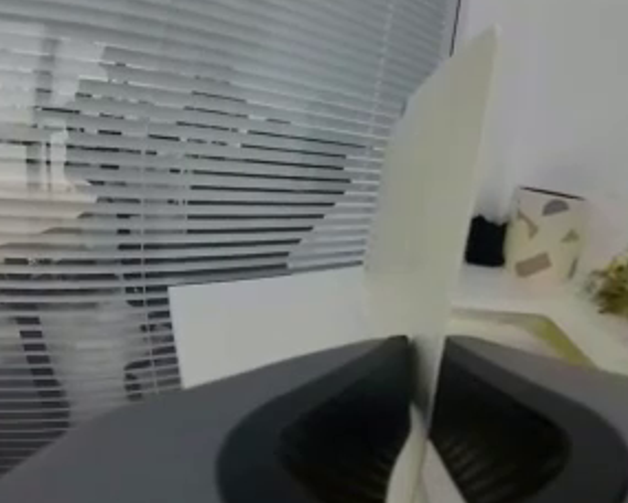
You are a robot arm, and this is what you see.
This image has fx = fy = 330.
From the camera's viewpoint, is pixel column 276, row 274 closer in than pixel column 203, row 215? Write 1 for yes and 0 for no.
0
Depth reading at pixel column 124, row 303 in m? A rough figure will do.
0.52 meters.
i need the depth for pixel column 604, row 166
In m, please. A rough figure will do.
0.54 meters.
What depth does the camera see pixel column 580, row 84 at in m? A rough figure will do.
0.55 meters.
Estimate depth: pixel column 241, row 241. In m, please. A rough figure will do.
0.57 meters.
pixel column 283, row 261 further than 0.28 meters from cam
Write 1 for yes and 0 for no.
1
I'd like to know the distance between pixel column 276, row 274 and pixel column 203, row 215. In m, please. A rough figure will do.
0.17 meters.
